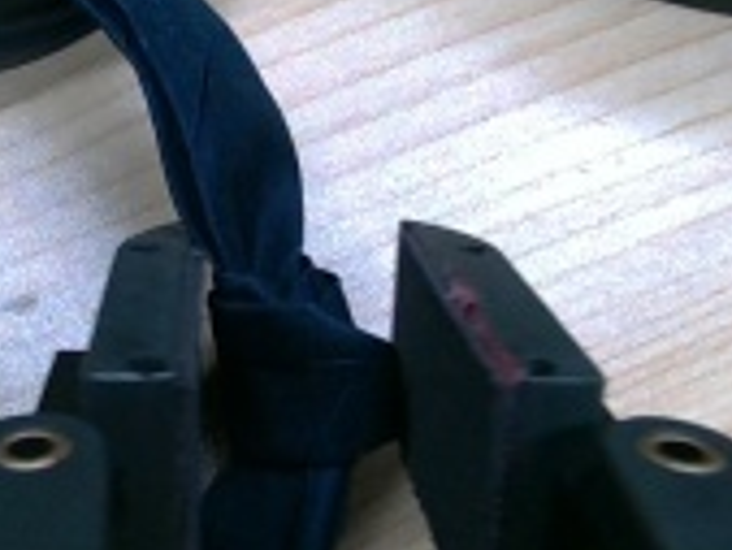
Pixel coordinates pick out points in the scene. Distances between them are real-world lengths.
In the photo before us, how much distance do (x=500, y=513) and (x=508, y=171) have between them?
0.063 m

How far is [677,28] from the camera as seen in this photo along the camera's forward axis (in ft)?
0.467

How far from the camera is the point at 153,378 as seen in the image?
0.067 m

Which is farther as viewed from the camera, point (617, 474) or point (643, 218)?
point (643, 218)

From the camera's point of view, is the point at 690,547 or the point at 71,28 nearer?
the point at 690,547

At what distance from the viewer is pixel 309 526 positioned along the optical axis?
8.8 centimetres

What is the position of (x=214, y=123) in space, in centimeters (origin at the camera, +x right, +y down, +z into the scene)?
(-1.5, -1.5, 9.1)

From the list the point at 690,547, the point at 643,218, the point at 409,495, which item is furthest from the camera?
the point at 643,218

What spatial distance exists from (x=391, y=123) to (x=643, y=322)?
0.133 ft

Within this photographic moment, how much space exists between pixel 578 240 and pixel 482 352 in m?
0.055

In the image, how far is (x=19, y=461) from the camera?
0.064 meters

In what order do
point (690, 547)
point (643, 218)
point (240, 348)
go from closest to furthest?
point (690, 547) → point (240, 348) → point (643, 218)

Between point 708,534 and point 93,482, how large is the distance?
0.039 m

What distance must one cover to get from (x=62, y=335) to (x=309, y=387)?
0.039 metres

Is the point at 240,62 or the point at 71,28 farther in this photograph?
the point at 71,28

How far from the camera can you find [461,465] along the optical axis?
7.9cm

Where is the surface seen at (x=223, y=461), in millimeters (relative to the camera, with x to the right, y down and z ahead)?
(-14, 18, 91)

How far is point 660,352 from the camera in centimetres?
12.1

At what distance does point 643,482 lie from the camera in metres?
0.067

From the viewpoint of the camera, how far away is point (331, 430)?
0.288ft

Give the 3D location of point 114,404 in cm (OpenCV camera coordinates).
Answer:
(-1.8, 1.0, 6.7)

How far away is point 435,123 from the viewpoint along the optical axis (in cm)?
13.0
